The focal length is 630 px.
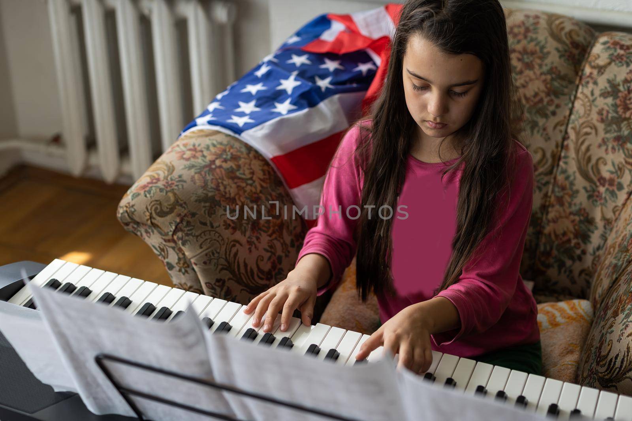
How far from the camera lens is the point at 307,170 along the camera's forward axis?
1.33 metres

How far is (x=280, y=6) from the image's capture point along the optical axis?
1816 mm

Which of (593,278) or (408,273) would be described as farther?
(593,278)

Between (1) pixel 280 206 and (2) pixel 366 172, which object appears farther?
(1) pixel 280 206

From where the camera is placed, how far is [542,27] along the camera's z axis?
1418mm

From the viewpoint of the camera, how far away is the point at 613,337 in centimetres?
98

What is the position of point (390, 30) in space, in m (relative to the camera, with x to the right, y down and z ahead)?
(0.18, -0.43, 1.51)

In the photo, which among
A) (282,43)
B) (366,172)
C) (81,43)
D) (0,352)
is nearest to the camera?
(0,352)

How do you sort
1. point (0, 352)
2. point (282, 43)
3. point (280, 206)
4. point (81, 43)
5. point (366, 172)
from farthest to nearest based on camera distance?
point (81, 43) > point (282, 43) > point (280, 206) > point (366, 172) > point (0, 352)

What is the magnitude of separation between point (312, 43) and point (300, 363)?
3.56ft

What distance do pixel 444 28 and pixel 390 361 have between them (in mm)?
481

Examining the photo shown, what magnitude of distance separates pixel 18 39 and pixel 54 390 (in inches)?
73.9

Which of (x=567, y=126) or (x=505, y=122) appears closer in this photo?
(x=505, y=122)

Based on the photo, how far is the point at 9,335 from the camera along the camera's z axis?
30.9 inches

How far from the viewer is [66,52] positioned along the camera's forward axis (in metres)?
2.10

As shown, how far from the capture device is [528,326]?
1.07 meters

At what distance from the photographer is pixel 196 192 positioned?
3.75 ft

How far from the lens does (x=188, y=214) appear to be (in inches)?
44.1

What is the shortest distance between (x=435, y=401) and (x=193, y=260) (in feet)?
2.12

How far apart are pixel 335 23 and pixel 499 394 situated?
1.11 m

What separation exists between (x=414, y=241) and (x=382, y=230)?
6cm

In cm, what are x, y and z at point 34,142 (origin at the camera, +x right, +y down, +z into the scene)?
(-111, -27, 248)

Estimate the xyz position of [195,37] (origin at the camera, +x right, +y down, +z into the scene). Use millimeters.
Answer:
(-370, -532, 1932)
